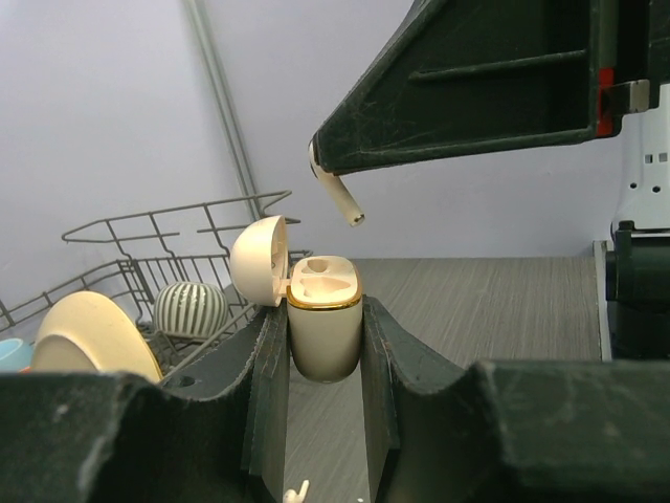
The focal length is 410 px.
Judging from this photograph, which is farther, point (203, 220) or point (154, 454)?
point (203, 220)

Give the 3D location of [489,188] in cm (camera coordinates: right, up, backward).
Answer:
(27.6, 11.8, -73.8)

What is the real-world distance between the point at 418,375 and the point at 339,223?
33.56 inches

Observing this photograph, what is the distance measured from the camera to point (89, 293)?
1.173ft

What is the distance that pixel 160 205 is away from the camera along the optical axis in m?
0.818

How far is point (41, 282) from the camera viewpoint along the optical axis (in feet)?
2.111

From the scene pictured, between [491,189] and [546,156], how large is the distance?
0.338 feet

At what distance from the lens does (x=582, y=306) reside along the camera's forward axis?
0.550m

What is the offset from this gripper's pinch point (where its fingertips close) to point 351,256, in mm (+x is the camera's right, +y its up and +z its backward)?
(38, 13, -791)

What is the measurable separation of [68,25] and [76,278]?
415 mm

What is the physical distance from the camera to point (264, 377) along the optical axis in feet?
0.258

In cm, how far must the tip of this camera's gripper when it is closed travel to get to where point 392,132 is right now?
6.4

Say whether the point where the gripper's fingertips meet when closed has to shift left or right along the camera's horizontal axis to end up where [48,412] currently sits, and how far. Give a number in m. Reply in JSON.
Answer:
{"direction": "left", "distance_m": 0.019}

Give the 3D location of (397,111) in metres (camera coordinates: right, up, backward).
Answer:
(0.018, 0.041, -0.120)

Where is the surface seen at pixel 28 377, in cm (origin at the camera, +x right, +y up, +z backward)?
(-2.6, -1.0, -3.4)

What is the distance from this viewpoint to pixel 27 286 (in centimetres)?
62.7

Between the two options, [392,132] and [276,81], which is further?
[276,81]

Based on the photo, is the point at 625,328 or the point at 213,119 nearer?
the point at 625,328

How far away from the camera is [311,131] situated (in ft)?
2.846

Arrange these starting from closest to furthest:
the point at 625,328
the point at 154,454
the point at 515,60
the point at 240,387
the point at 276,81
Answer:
the point at 154,454
the point at 240,387
the point at 515,60
the point at 625,328
the point at 276,81

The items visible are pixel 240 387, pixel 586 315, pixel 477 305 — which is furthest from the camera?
pixel 477 305

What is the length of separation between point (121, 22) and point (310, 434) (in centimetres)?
77.5

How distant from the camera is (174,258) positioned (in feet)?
2.122

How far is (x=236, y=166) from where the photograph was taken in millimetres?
988

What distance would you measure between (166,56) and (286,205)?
0.396 metres

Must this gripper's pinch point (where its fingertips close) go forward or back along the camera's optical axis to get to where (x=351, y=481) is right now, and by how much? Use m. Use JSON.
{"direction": "forward", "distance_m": 0.233}

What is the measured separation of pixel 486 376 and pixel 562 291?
640 mm
